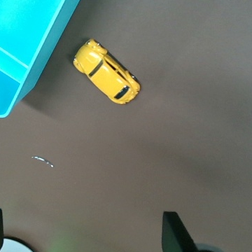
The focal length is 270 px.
Query: Given the gripper's current pointing direction, how far ahead of the fingertips is the car at x=107, y=81 in millimeters? Digits only.
Result: 229
Query: Left or right: which way must the jaws travel to line up with the car at x=107, y=81?
Result: right
